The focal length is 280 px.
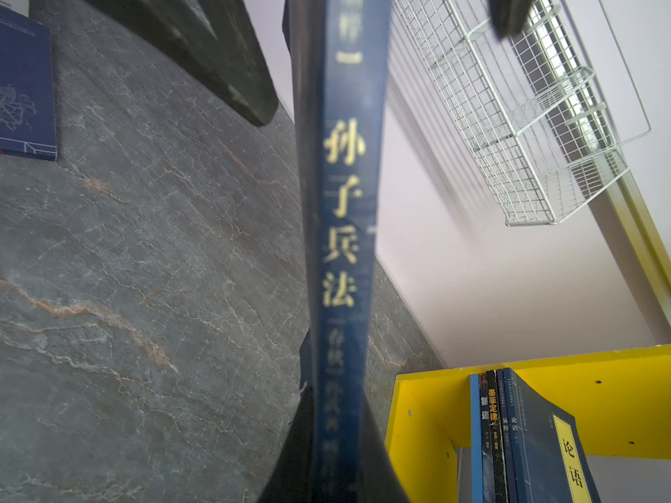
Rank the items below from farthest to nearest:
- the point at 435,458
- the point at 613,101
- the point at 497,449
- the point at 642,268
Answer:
the point at 435,458
the point at 642,268
the point at 613,101
the point at 497,449

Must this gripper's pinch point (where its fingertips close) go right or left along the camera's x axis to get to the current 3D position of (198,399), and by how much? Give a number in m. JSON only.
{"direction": "left", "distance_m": 0.130}

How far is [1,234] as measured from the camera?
8.36 inches

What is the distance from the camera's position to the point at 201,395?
27.8cm

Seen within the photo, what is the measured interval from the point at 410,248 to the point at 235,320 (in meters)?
0.394

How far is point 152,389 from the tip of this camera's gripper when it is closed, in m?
0.233

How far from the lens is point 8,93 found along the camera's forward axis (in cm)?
23.4

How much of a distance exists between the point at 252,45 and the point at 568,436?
523 millimetres

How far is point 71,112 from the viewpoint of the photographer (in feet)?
0.895

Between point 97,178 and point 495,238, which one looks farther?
point 495,238

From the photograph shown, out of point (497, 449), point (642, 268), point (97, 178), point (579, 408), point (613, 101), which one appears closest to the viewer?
point (97, 178)

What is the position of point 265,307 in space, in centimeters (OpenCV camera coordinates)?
(-9.0, 6.7, 36.4)

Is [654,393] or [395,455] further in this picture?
[395,455]

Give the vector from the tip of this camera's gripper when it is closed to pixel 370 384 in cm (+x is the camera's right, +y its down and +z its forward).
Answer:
(5.9, 15.1, 36.6)

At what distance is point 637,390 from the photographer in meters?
0.345

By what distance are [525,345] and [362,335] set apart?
0.687m

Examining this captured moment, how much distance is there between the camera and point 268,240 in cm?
40.3

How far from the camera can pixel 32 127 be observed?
0.240 metres

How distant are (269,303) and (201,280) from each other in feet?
0.295

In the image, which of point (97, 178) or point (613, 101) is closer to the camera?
point (97, 178)

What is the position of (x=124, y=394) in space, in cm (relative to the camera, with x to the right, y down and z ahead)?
(-17.7, 11.2, 23.6)

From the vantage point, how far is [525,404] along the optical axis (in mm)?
365

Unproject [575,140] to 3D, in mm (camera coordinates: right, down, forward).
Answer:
(331, -145, 393)

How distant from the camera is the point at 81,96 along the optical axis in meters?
0.284

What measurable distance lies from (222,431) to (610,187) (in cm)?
56.5

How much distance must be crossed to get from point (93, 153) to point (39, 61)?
0.085m

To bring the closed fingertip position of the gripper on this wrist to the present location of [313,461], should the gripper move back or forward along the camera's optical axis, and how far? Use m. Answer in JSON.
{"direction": "back", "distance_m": 0.038}
